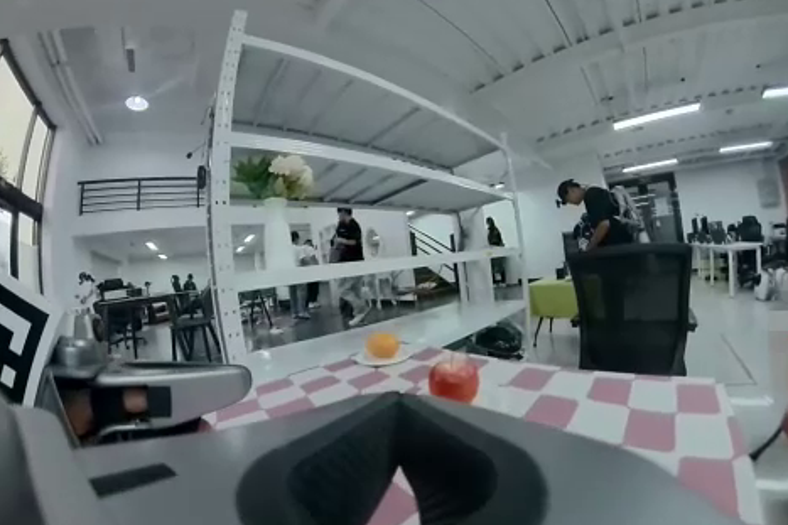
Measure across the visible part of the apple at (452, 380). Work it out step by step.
Physical size ≈ 7.5 cm
Endpoints: (429, 380), (478, 380)
Apparent size = 478 - 429 = 49 px
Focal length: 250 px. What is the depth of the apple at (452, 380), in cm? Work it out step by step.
Depth = focal length * physical size / apparent size = 250 * 7.5 / 49 = 38.3 cm
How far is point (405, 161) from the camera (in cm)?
193.3
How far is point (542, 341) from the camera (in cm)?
267.4
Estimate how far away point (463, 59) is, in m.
2.016
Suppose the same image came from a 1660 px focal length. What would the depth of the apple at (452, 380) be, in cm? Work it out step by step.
Depth = focal length * physical size / apparent size = 1660 * 7.5 / 49 = 254.1 cm
